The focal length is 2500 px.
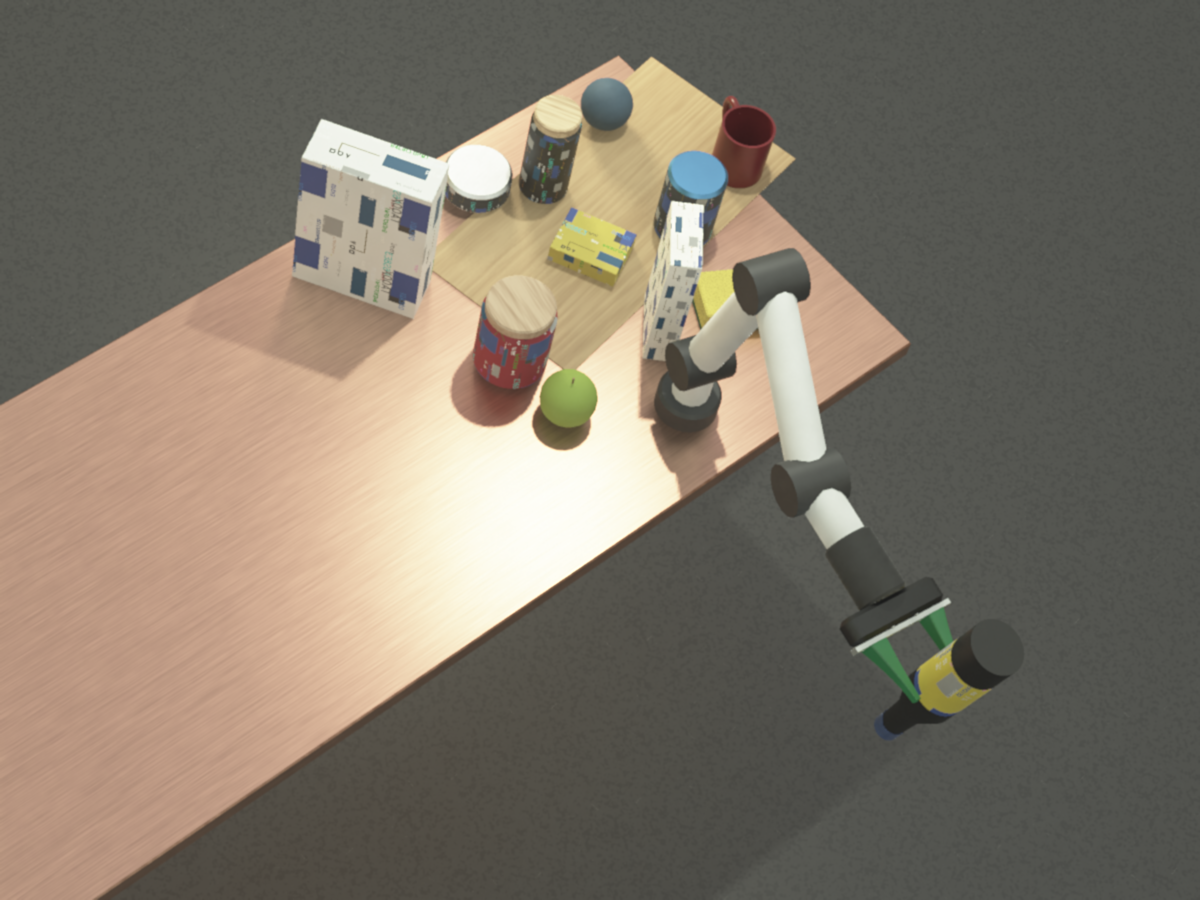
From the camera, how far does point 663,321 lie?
291.7cm

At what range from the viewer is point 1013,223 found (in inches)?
158.62

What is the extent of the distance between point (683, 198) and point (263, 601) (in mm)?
711

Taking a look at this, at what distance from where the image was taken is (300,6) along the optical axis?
4.04 meters

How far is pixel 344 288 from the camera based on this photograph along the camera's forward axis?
2.96m

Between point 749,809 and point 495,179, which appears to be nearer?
point 495,179

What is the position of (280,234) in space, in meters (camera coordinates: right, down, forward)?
(-0.485, -0.327, 3.795)

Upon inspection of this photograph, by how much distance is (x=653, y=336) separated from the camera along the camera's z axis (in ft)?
9.66

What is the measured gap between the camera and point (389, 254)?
9.441 ft

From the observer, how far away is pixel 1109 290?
398.5 centimetres

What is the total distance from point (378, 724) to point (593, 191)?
2.626 ft

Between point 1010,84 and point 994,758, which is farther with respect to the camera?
point 1010,84

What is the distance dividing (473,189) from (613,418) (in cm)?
34.2

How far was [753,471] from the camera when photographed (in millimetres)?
3696

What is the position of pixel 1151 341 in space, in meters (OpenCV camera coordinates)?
(0.869, -0.171, 3.942)

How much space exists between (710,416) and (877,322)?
11.15 inches

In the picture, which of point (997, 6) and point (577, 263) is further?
point (997, 6)
